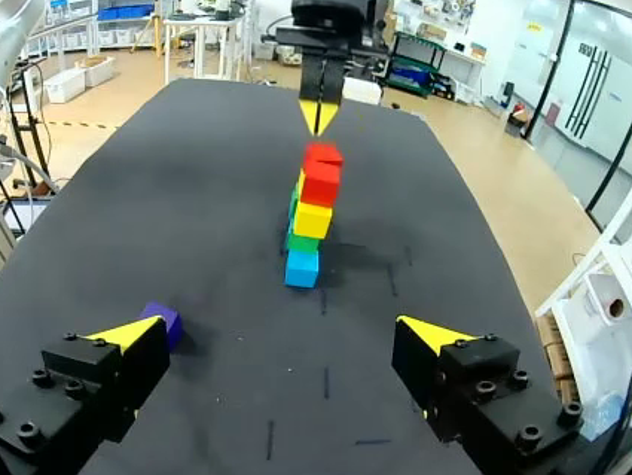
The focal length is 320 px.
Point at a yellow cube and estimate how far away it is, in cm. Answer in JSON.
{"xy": [314, 218], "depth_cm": 28.8}
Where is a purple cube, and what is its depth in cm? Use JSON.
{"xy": [174, 332], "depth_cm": 24.2}
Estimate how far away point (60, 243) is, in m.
0.304
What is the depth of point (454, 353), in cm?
6.6
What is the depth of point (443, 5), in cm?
341.9
